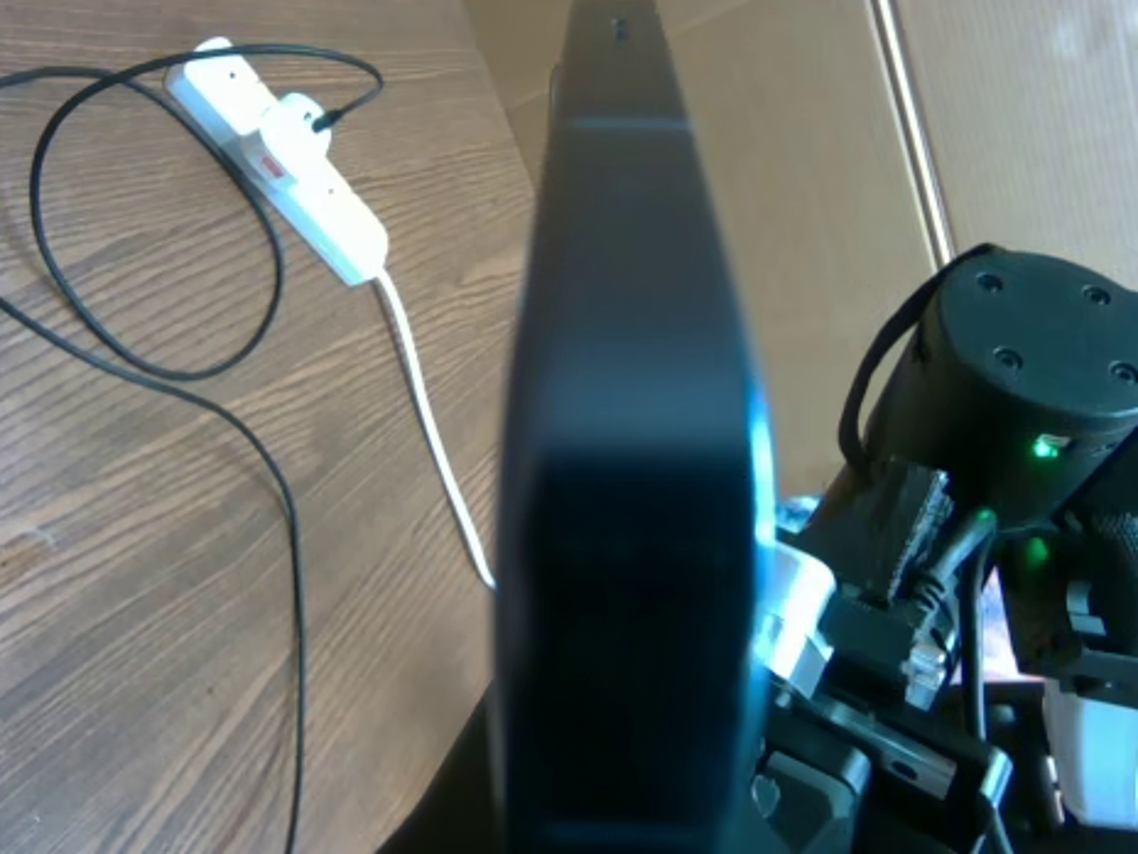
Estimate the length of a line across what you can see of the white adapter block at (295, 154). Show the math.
Actual size ~ 19.3 cm
Opposite edges: (206, 59), (387, 253)
Size in pixels = sqrt((387 - 206)**2 + (253 - 59)**2) = 265 px
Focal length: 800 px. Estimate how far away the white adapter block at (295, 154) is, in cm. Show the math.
Depth = focal length * actual size / size in pixels = 800 * 19.3 / 265 = 58.3 cm
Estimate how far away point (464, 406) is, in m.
0.77
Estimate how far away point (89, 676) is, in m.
0.42
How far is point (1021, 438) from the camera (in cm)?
19.5
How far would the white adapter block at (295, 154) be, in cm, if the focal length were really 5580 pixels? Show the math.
Depth = focal length * actual size / size in pixels = 5580 * 19.3 / 265 = 406.4 cm
